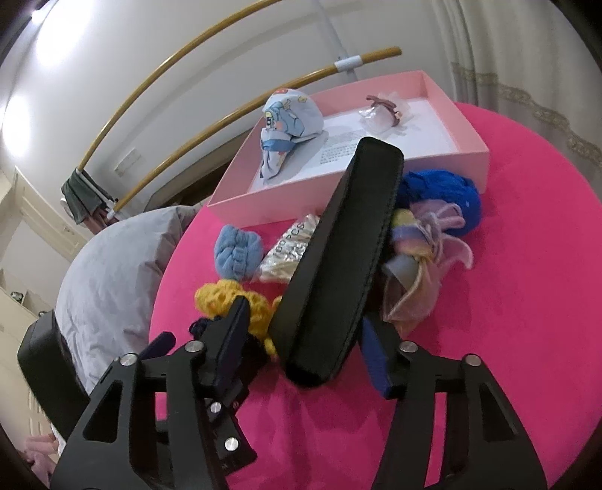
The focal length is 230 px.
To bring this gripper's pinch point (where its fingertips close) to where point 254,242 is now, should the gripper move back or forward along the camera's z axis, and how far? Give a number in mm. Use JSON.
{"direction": "forward", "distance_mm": 78}

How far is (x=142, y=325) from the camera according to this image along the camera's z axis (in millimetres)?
387

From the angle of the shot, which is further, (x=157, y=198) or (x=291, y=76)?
(x=157, y=198)

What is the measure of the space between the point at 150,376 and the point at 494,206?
0.25m

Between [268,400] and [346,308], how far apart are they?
0.335 feet

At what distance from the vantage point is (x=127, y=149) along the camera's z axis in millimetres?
1226

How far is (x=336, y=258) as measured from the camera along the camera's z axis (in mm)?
110

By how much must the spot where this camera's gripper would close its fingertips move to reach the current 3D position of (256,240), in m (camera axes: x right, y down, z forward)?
(-0.039, -0.039, 0.080)

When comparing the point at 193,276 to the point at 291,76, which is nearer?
the point at 193,276

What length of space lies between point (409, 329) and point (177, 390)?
0.12 metres

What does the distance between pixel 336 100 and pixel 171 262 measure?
1.197 feet

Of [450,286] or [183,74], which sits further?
[183,74]

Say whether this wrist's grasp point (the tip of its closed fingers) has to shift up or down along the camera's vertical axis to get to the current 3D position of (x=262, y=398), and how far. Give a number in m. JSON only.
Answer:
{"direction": "down", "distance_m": 0.077}

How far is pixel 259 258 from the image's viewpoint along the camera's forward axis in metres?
0.20

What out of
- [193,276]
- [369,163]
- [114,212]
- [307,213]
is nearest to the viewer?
[369,163]

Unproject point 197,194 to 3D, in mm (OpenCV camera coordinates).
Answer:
(-618, -304, 1316)

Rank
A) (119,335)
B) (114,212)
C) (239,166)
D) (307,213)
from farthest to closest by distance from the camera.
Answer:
(114,212), (119,335), (239,166), (307,213)

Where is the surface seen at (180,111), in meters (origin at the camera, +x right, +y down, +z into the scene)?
(-0.720, -0.808, 1.122)

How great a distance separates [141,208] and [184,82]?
114.9cm

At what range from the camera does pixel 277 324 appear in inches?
5.17

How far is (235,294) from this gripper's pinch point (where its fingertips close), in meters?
0.05

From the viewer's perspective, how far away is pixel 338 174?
178mm

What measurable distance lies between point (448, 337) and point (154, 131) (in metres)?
1.69

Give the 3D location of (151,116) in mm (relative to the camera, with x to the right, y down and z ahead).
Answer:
(-928, -807, 1095)

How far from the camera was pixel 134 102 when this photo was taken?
3.240 ft

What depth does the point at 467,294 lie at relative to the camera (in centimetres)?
12.3

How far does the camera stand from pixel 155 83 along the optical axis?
936mm
